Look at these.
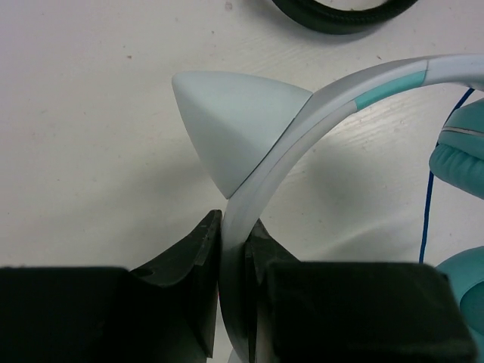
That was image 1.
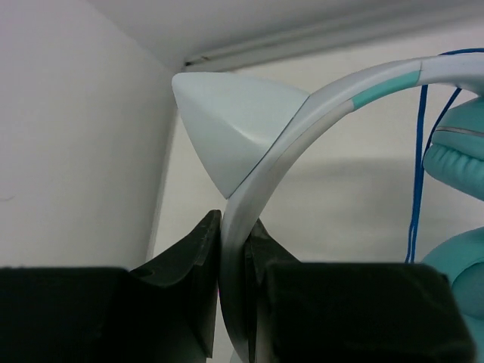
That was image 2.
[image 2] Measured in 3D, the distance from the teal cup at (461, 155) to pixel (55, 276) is 13.1 centimeters.
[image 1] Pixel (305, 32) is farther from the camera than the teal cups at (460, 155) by 14.5 centimeters.
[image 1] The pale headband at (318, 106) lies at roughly 9.9 centimeters from the camera.
